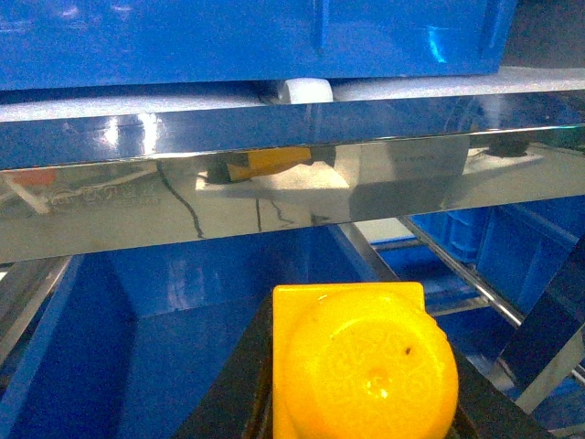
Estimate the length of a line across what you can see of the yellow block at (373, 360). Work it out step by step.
True size ≈ 3.2 cm
Edge pixels: (273, 360), (454, 360)
Size in the image = 454 − 273 = 181 px
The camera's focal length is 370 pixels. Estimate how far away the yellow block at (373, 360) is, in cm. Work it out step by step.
Distance from the camera = focal length × true size ÷ size in the image = 370 × 3.2 ÷ 181 = 6.5 cm
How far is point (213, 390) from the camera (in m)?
0.063
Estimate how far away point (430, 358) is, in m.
0.062
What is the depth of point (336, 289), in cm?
7.5
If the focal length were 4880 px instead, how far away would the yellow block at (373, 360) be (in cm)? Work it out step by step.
Distance from the camera = focal length × true size ÷ size in the image = 4880 × 3.2 ÷ 181 = 86.3 cm
